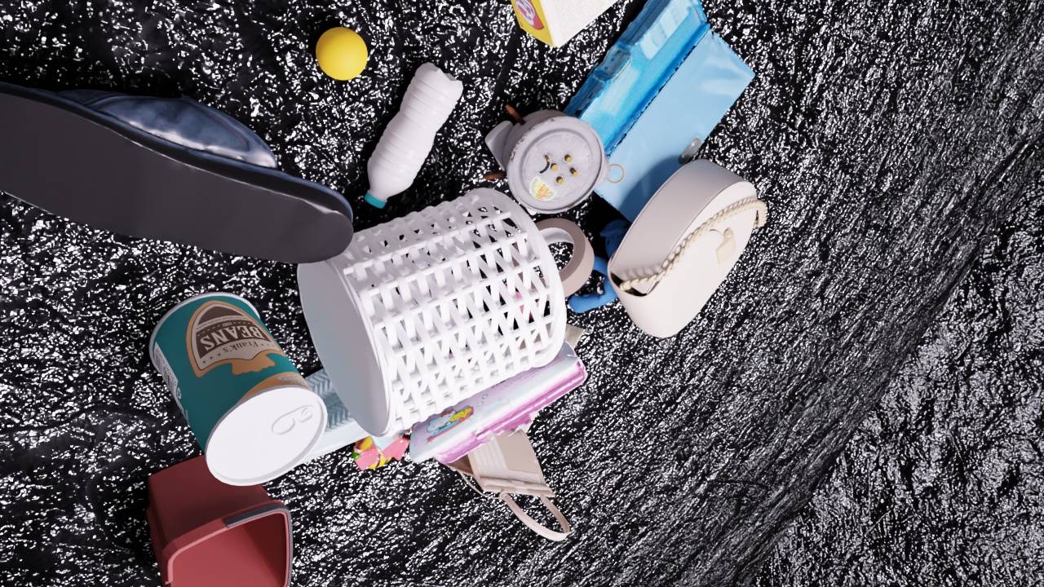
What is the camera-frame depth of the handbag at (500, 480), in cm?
98.8
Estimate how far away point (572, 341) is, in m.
0.916
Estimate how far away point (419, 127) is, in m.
0.658
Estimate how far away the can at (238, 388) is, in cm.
64.5
